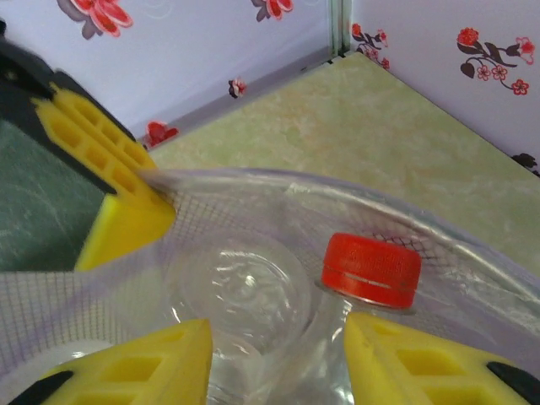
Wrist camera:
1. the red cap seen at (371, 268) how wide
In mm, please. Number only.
18
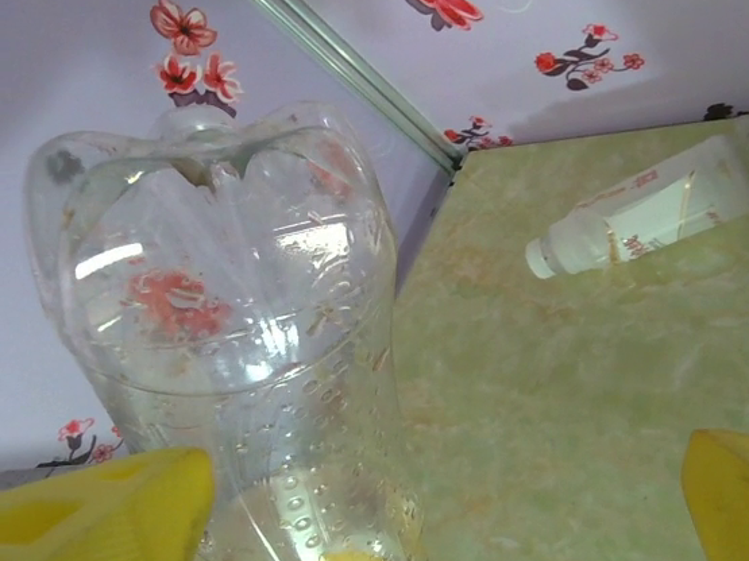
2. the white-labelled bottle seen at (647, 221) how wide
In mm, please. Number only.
66
